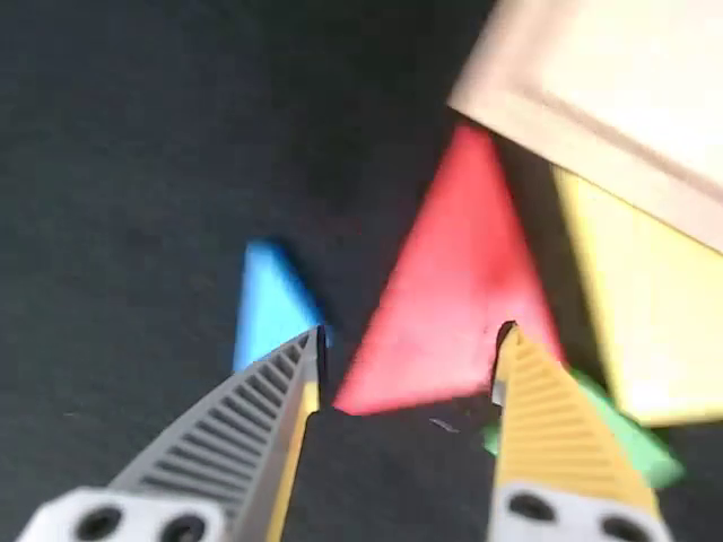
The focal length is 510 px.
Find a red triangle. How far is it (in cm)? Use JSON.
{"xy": [452, 295], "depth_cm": 14.7}
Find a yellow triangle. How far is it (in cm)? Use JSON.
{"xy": [633, 306], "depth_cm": 13.4}
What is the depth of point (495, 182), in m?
0.134
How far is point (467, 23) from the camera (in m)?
0.124
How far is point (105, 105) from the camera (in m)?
0.154
